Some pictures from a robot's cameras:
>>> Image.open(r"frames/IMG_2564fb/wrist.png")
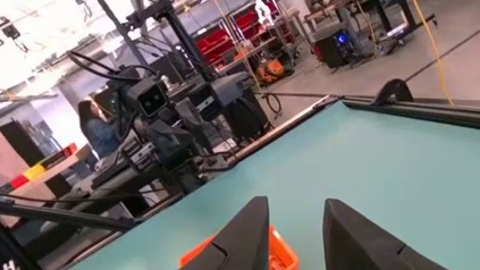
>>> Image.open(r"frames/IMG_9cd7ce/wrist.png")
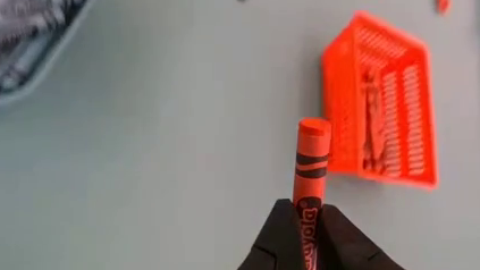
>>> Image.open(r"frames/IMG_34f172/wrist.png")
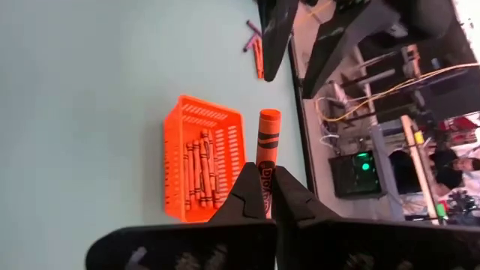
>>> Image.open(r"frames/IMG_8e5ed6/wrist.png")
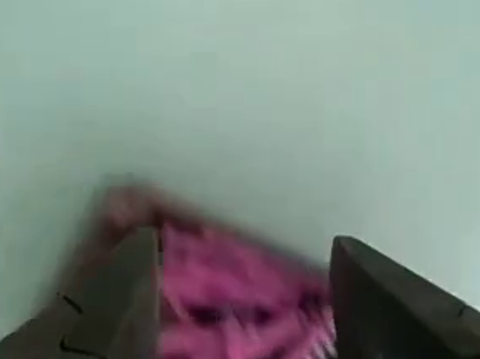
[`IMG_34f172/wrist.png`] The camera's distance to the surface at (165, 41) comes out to 0.36 m.
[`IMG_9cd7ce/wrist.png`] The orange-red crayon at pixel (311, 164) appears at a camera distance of 0.10 m.
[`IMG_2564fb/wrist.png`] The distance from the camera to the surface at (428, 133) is 0.49 m.
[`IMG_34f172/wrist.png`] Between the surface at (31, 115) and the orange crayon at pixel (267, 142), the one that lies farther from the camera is the surface at (31, 115).
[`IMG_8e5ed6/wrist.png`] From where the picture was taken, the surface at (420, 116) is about 0.26 m away.
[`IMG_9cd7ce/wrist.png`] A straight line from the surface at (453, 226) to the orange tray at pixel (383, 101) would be 0.19 m long.
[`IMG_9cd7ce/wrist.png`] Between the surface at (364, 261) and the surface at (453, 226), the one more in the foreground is the surface at (364, 261).
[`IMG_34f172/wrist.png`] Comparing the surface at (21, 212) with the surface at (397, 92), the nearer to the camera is the surface at (21, 212).
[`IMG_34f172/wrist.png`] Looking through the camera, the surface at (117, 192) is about 0.26 m away.
